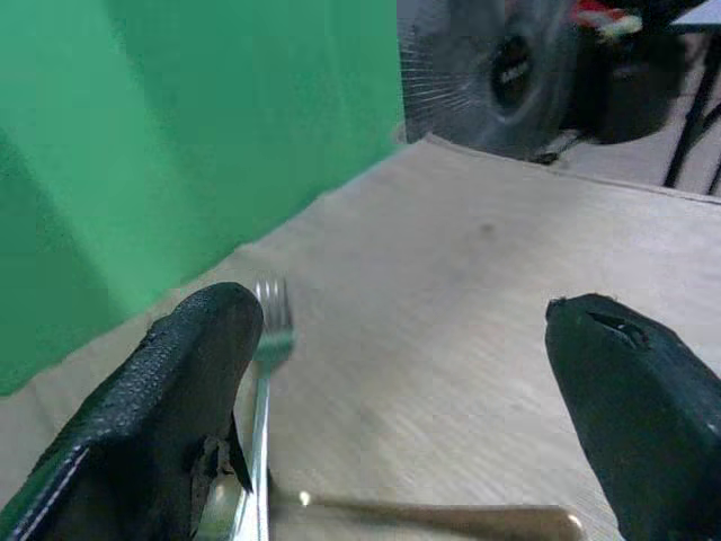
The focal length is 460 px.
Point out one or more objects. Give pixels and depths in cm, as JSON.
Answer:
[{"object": "pale flat utensil handle", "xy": [450, 521], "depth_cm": 19.9}, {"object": "metal fork", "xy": [263, 396], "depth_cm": 26.9}]

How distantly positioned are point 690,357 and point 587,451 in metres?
0.03

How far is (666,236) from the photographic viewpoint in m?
0.32

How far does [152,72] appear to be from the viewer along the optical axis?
30.6cm

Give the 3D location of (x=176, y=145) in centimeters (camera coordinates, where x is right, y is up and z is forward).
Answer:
(-13.6, 9.2, 33.3)

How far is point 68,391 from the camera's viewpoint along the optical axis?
30.0 centimetres

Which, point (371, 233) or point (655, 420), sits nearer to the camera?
point (655, 420)

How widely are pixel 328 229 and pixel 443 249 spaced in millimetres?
105

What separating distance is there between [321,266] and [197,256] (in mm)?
103

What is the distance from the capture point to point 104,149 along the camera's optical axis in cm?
30.1

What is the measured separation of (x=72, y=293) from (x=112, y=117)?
0.12m

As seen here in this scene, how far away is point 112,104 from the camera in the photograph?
0.970ft

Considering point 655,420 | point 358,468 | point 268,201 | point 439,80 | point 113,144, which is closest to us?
point 655,420

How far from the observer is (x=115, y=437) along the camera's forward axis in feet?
0.19

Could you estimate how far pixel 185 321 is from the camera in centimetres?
7.6

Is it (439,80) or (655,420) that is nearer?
(655,420)

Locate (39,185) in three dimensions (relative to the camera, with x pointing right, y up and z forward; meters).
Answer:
(-0.199, 0.054, 0.283)

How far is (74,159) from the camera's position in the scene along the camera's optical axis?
292mm
